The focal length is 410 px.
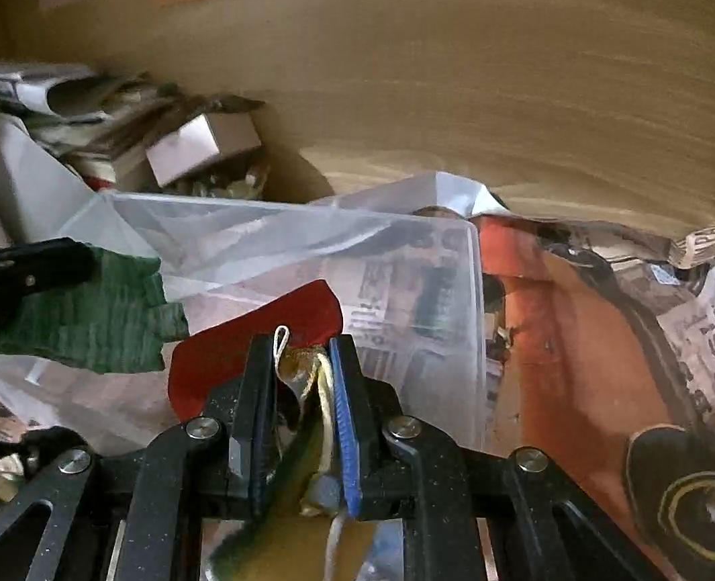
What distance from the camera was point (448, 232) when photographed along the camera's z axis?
0.23 m

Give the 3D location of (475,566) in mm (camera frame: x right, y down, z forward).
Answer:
(19, 41, 50)

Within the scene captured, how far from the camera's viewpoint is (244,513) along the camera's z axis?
67 millimetres

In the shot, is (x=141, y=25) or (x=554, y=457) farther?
(x=141, y=25)

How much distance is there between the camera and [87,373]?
0.23 m

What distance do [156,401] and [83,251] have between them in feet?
0.34

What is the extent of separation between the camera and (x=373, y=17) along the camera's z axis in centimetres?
25.5

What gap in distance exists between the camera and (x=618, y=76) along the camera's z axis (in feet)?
0.75

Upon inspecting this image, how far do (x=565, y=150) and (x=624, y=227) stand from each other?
9.1 cm

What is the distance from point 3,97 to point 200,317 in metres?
0.27

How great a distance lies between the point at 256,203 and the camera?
0.776 feet

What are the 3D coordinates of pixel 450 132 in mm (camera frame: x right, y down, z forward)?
(76, -121, 304)

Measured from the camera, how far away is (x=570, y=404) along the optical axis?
217 millimetres

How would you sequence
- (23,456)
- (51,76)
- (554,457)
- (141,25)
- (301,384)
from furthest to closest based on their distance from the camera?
(141,25) → (51,76) → (554,457) → (23,456) → (301,384)

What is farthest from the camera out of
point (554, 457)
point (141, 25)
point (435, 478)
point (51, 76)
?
point (141, 25)

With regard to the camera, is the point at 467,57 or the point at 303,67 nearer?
the point at 467,57

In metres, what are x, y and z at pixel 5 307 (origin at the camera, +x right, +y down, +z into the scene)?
(-0.127, 0.010, 0.111)

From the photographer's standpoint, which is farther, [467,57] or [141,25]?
[141,25]

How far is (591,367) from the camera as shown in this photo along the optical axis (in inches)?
9.19

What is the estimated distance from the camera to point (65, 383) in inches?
8.52

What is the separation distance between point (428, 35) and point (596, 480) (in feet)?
0.99

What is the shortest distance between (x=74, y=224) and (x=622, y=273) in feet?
1.41

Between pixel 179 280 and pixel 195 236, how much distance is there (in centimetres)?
3.7
